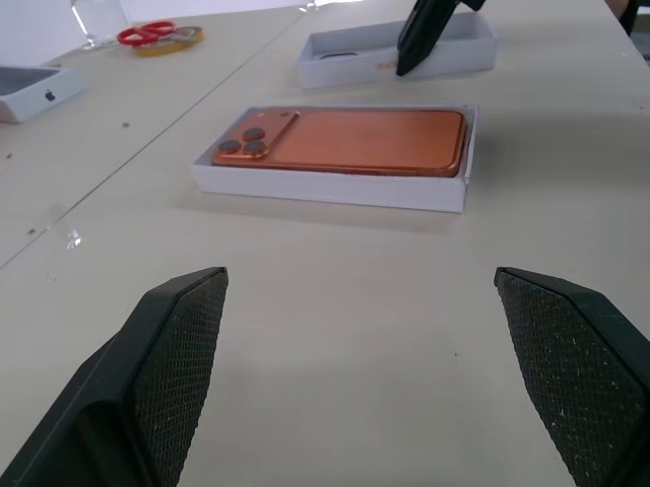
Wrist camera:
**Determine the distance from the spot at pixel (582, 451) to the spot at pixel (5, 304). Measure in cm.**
Best guess: 26.7 cm.

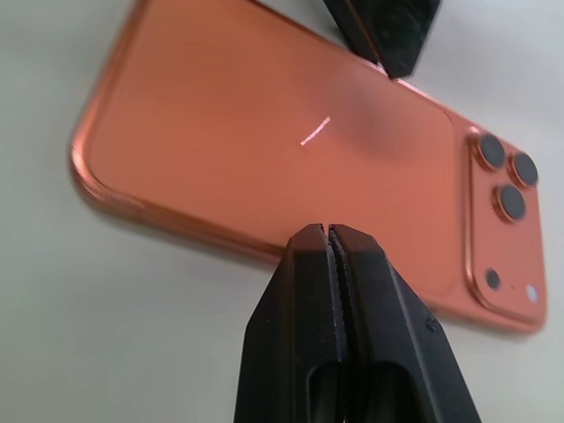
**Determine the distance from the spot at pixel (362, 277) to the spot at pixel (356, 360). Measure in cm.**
Best guess: 1.5 cm.

